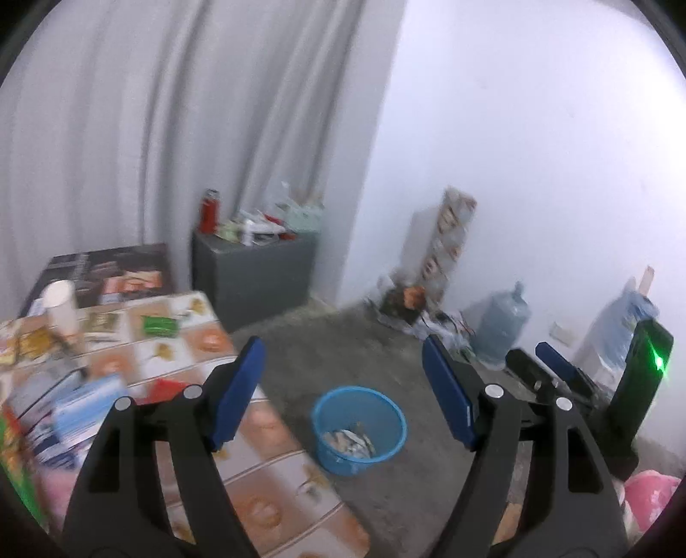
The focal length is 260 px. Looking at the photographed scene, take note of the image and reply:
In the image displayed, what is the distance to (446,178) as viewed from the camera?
55.19 inches

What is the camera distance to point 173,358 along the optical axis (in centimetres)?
35.4

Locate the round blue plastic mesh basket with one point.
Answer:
(359, 429)

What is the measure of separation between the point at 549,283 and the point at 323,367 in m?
1.297

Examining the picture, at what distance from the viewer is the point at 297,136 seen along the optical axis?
1.193 metres

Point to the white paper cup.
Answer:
[62, 306]

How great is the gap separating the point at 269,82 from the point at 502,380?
189.2 centimetres

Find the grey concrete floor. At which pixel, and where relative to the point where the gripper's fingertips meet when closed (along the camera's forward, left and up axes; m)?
(386, 334), offset (1.268, -0.228, -0.292)

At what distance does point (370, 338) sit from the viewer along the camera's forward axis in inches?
52.67

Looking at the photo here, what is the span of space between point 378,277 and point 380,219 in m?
0.399

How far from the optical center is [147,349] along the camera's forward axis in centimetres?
34.7

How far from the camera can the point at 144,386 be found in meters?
0.282

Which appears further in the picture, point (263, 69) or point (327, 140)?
point (327, 140)

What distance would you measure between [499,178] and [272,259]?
128.6 cm

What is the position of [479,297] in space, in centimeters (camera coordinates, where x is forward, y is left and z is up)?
(143.1, -80.4, -13.7)

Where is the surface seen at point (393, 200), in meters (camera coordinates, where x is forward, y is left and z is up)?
(1.430, -0.276, 0.416)

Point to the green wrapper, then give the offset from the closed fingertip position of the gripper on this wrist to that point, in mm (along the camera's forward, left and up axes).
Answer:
(159, 326), offset (260, 339, -60)

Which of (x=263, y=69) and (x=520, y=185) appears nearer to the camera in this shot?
(x=263, y=69)

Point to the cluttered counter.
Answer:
(274, 464)

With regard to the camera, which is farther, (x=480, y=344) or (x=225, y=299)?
(x=480, y=344)

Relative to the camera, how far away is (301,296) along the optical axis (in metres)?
1.413

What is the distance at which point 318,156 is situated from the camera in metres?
1.299
